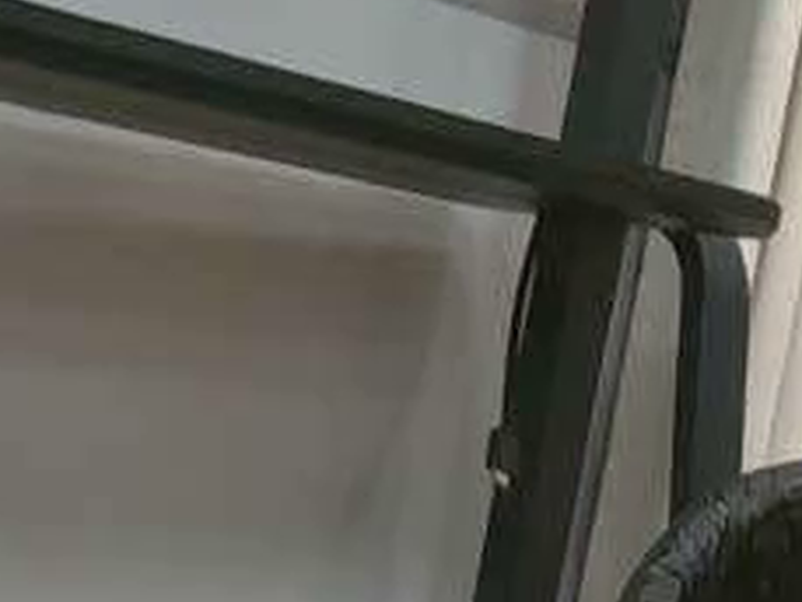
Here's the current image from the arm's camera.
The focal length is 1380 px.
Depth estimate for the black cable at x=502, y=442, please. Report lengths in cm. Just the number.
83.7
